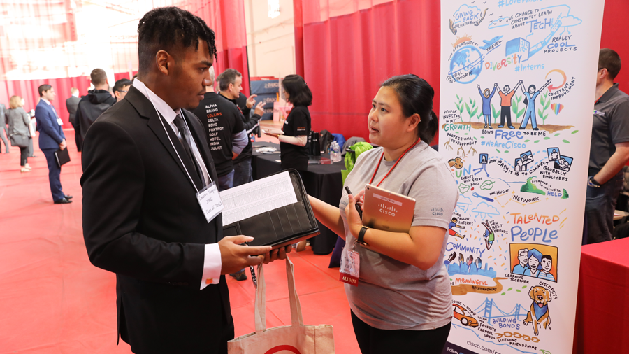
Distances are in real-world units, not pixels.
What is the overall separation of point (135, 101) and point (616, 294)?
1.97 m

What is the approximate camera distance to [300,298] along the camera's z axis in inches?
124

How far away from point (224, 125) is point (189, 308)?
2572mm

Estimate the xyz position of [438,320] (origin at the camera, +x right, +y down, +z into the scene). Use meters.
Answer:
(0.42, 0.49, 1.34)

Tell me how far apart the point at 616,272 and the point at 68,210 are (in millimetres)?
6829

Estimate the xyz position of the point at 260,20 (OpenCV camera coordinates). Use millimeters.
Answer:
(-1094, -3154, 7977)

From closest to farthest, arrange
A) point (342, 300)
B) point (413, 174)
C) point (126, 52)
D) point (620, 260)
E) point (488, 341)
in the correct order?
point (413, 174) → point (620, 260) → point (488, 341) → point (342, 300) → point (126, 52)

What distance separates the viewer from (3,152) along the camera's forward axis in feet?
44.0

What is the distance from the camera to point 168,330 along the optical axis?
111 centimetres

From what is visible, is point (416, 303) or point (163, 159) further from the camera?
point (416, 303)

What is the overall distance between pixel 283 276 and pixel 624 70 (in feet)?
10.2

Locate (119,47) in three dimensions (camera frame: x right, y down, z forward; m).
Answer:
(-6.47, -4.31, 13.12)

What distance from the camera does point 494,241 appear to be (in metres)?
2.08

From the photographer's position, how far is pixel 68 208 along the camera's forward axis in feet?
20.7

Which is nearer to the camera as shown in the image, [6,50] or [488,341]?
[488,341]

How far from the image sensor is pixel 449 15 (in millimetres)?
2189

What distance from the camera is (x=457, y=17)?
84.7 inches

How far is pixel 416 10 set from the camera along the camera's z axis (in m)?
3.83

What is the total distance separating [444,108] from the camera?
227 centimetres

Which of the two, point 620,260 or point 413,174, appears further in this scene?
point 620,260

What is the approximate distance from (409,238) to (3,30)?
17370mm

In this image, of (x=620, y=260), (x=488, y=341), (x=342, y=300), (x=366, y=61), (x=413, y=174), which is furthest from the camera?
(x=366, y=61)

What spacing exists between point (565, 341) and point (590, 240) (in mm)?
1288
